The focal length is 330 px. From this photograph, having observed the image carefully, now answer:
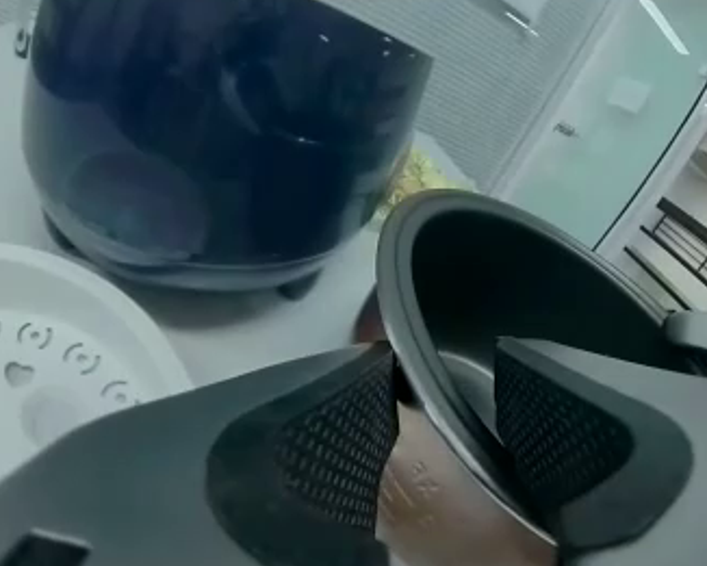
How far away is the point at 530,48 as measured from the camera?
0.841m

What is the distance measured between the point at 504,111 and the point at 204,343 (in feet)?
4.076

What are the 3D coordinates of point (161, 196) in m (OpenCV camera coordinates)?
(-0.094, -0.036, 0.152)

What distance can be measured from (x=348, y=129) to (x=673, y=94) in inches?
82.20

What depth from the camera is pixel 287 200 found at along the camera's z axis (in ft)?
0.569

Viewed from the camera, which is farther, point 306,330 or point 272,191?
point 306,330

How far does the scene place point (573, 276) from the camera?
0.169 metres

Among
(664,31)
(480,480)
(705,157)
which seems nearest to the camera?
(480,480)

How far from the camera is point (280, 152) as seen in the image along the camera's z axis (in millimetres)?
151

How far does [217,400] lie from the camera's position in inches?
3.12

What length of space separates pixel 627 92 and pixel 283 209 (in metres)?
2.214

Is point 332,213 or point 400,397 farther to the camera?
point 332,213

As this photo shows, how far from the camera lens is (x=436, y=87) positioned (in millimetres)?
968

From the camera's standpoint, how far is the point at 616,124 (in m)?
1.358

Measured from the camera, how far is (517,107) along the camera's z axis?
3.331 ft

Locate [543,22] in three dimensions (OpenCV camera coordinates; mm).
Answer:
(634, -892, 763)

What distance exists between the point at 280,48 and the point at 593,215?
81.43 inches

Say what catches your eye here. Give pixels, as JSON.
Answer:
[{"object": "pot wall", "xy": [512, 274]}]
